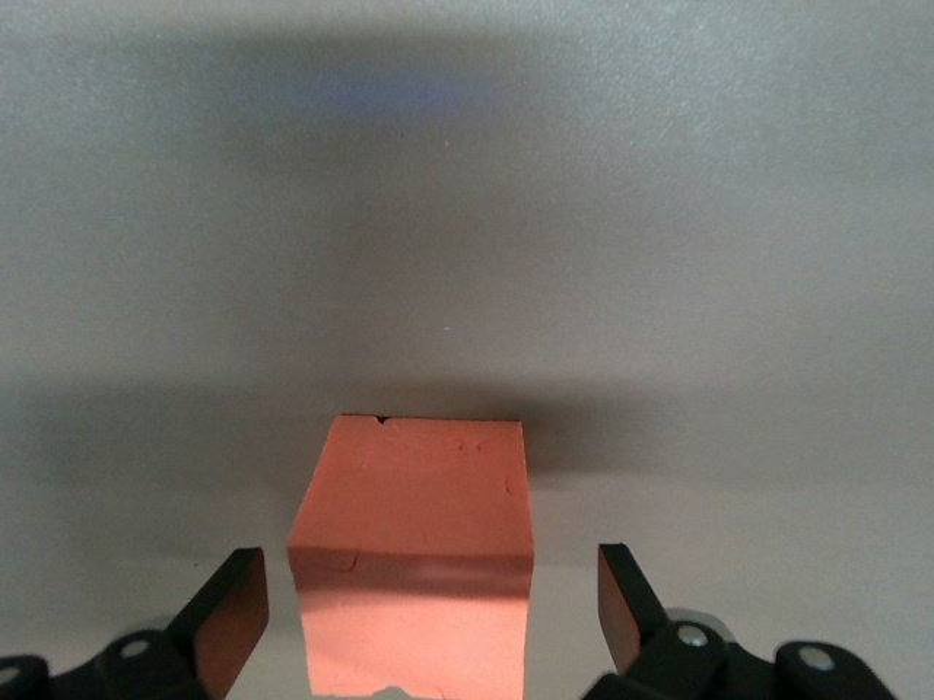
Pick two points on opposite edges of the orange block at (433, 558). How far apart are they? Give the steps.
Physical size ≈ 6.4 cm
Edges: (289, 553), (531, 562)
Apparent size = √((531 − 289)² + (562 − 553)²) = 242 px
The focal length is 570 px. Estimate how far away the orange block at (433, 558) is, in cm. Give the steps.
Depth = focal length × physical size ÷ apparent size = 570 × 6.4 ÷ 242 = 15.1 cm
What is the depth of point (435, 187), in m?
0.160
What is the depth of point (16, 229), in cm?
16.9
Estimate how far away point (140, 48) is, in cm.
14.6
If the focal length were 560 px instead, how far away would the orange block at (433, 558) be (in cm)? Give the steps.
Depth = focal length × physical size ÷ apparent size = 560 × 6.4 ÷ 242 = 14.8 cm
